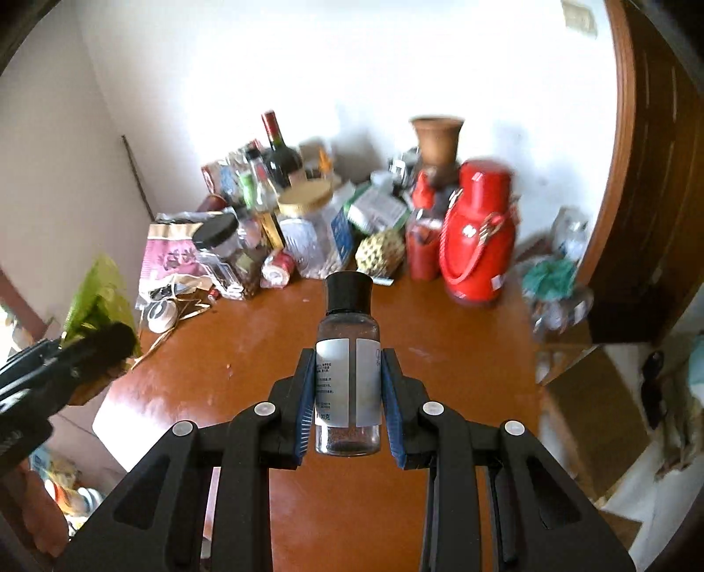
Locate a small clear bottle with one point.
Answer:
[349, 379]

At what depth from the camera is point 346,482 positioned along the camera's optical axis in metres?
0.24

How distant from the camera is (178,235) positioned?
21.78 inches

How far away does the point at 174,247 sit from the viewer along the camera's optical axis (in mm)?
548

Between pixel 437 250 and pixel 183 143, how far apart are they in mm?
786

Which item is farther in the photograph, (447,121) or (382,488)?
(447,121)

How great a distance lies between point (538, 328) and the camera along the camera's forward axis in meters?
0.56

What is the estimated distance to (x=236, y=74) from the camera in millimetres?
466

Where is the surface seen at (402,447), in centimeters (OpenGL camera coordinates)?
(1.6, -4.4, -6.6)

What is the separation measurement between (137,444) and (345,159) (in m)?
0.75

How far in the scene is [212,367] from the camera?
39.4cm

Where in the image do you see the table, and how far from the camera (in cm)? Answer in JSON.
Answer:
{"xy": [440, 374], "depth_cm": 31.1}

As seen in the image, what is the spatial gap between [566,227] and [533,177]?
14.8 centimetres

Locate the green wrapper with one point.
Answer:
[99, 299]

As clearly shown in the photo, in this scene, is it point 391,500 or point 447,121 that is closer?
point 391,500

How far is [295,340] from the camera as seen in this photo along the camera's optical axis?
0.40 m

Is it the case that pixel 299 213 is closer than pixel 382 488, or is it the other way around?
pixel 382 488

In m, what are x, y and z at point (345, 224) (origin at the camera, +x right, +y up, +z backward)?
(0.001, 0.115, -0.457)

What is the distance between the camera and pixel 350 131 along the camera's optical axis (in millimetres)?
551

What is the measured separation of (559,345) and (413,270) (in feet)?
1.59
